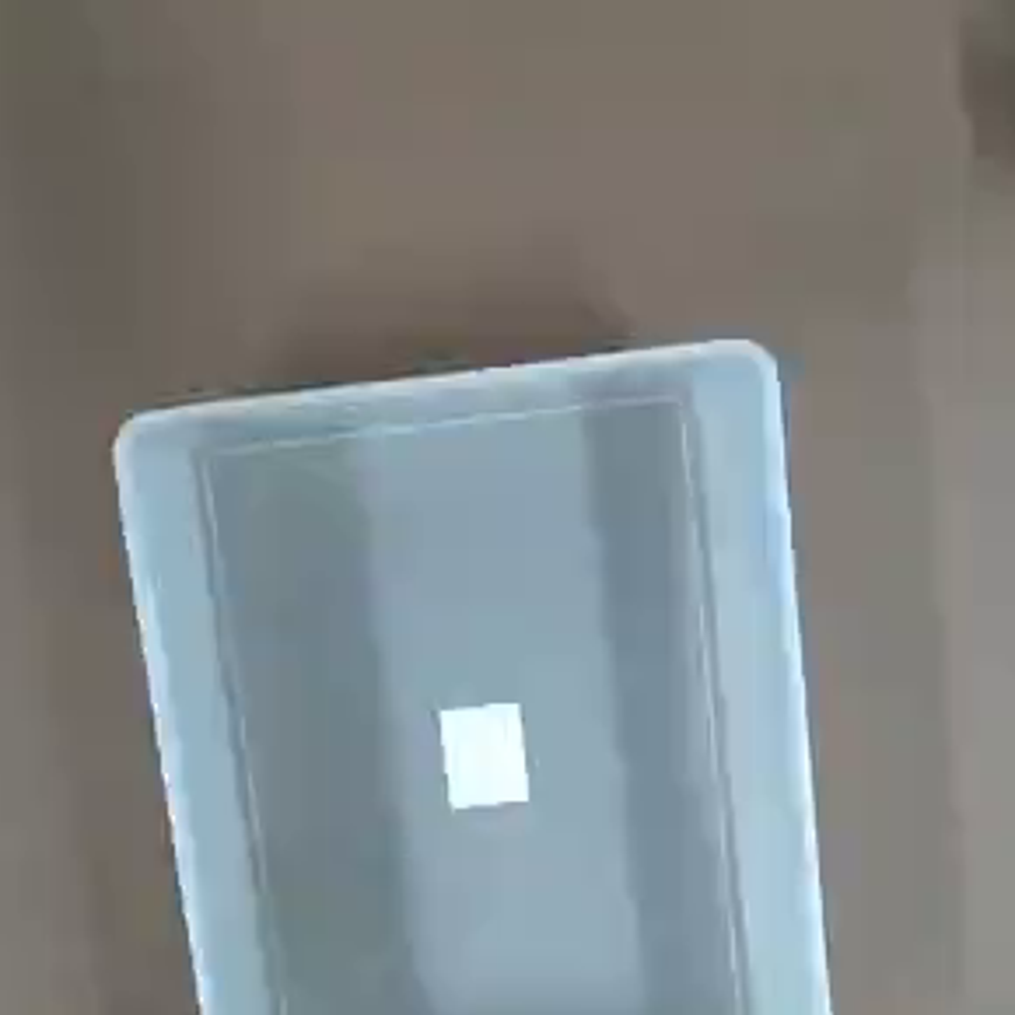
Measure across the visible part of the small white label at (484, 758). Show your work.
Actual size ≈ 4.4 cm
Endpoints: (479, 709), (489, 806)
Size in the image = √((489 − 479)² + (806 − 709)²) = 98 px
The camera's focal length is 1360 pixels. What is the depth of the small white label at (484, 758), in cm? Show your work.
Distance from the camera = focal length × actual size ÷ size in the image = 1360 × 4.4 ÷ 98 = 61.1 cm
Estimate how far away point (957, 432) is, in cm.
58.0
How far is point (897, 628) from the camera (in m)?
0.59
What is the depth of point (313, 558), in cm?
59.0
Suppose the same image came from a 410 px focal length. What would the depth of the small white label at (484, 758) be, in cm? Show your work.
Distance from the camera = focal length × actual size ÷ size in the image = 410 × 4.4 ÷ 98 = 18.4 cm
